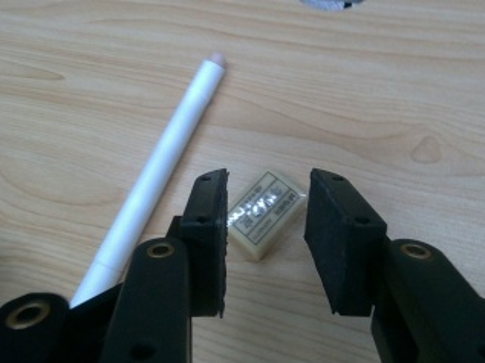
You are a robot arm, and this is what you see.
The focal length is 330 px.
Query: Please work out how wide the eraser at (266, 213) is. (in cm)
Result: Close to 2.0 cm.
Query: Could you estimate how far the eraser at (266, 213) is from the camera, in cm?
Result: Around 13.3 cm.
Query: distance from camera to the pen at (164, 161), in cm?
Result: Close to 15.3 cm.
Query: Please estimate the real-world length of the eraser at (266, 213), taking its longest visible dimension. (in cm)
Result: It comes to about 3.3 cm.
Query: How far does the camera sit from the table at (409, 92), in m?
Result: Roughly 0.162 m.
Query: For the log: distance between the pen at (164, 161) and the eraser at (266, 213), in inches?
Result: The distance is about 2.1 in.
